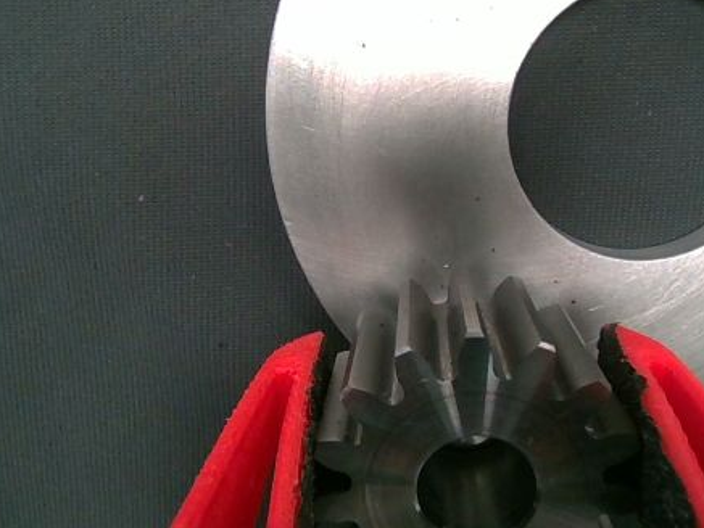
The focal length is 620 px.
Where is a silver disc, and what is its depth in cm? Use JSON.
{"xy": [409, 21], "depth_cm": 10.6}
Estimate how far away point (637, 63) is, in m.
0.114
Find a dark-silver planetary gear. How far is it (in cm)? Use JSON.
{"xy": [474, 424], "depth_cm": 7.7}
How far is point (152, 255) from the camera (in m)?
0.121
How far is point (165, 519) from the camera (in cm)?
13.4
